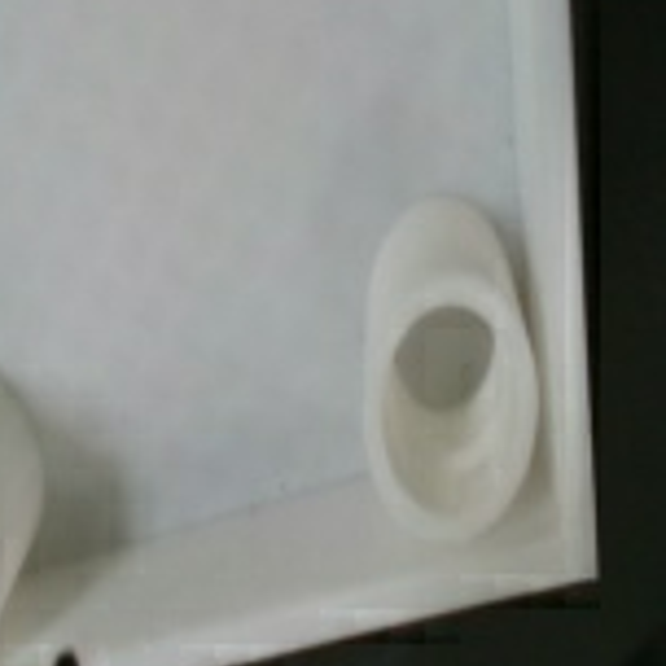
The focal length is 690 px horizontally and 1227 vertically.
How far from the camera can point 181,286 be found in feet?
0.513

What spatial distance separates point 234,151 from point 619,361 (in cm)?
9.1

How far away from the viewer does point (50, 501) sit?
170 mm

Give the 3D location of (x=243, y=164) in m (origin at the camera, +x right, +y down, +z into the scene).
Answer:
(-0.019, -0.020, 0.149)

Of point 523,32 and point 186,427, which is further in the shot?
point 186,427

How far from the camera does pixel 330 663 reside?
179 mm

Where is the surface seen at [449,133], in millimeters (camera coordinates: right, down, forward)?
(24, -23, 145)

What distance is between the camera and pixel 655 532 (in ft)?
0.546

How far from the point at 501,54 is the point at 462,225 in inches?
0.83

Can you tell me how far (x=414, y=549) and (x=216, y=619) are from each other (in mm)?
43

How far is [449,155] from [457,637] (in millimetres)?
71

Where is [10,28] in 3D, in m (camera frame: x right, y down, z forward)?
(-0.068, -0.036, 0.146)

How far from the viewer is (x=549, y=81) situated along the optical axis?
0.433 feet

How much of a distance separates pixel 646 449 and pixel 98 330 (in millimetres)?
128

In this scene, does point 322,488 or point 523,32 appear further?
point 322,488

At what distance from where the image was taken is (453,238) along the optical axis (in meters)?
0.136

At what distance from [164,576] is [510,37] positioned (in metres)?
0.102

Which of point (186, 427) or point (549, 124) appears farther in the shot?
point (186, 427)

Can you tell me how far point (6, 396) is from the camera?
0.534 feet

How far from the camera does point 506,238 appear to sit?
0.485 feet

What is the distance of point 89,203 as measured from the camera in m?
0.153
